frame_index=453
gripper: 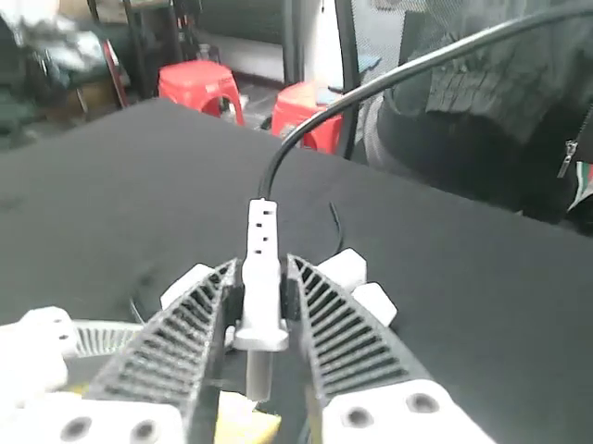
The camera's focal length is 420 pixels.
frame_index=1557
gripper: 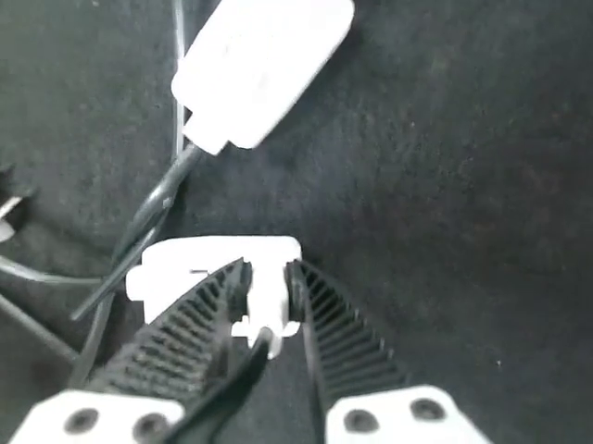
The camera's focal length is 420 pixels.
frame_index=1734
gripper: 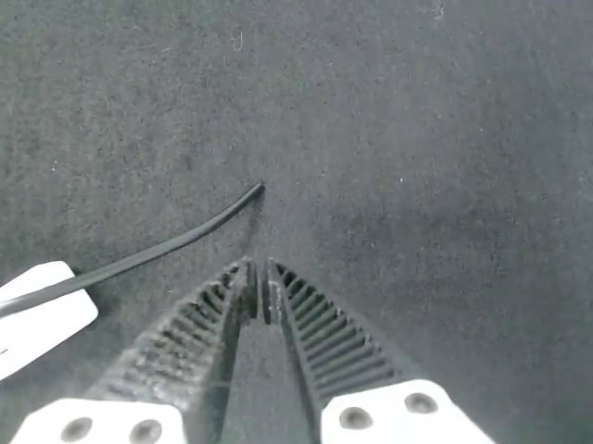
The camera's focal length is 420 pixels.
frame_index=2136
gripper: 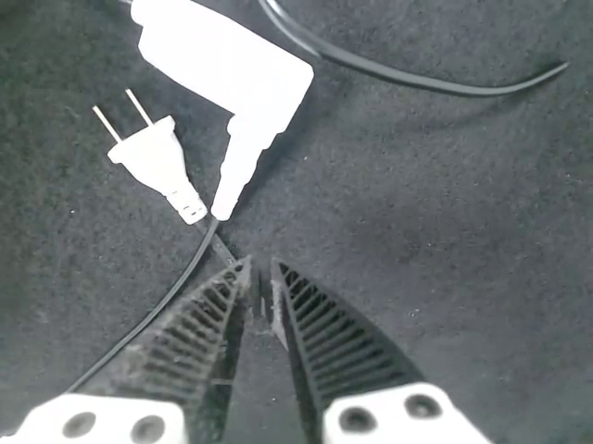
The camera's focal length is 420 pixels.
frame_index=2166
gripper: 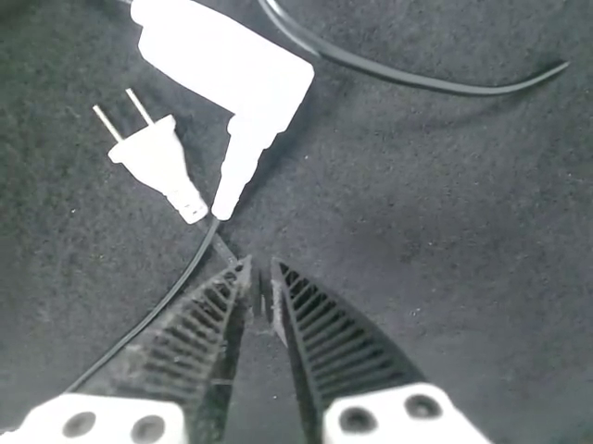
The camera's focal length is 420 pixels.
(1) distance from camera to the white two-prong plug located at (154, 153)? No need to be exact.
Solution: 15 centimeters
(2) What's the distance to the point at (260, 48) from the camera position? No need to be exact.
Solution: 12 centimeters
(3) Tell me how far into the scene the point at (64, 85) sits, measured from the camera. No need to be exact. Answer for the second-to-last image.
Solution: 15 centimeters
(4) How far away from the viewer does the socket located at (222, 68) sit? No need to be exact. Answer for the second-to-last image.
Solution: 13 centimeters
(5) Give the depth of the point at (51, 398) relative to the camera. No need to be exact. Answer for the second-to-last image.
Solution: 19 centimeters
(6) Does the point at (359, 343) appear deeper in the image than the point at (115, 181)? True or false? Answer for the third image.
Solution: false
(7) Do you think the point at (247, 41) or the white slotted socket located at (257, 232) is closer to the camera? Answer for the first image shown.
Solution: the white slotted socket located at (257, 232)
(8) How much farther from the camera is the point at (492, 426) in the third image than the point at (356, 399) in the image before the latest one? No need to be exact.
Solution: 10 centimeters
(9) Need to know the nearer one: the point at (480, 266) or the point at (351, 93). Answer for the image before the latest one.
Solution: the point at (351, 93)
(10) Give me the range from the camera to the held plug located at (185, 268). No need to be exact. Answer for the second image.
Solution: 14 centimeters
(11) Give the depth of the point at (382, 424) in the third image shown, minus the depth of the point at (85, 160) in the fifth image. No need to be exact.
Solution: -8 centimeters
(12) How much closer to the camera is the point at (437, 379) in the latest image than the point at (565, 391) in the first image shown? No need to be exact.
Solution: 7 centimeters
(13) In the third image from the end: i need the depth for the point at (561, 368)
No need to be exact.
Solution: 18 centimeters
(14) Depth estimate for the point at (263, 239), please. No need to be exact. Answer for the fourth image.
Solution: 17 centimeters
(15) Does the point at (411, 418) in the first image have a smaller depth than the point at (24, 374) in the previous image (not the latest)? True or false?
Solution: true
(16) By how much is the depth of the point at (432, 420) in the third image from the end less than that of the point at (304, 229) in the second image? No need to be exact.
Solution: 7 centimeters
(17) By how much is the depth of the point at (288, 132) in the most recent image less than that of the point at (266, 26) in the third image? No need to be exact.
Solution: 5 centimeters
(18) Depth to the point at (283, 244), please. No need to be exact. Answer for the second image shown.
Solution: 14 centimeters
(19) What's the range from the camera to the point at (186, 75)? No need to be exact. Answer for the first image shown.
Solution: 162 centimeters
